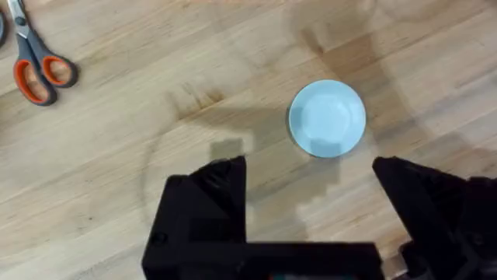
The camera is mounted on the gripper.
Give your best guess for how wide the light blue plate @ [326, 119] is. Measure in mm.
The light blue plate @ [326, 119]: about 115mm.
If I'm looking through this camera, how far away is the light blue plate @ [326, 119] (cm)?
Approximately 42.2cm.
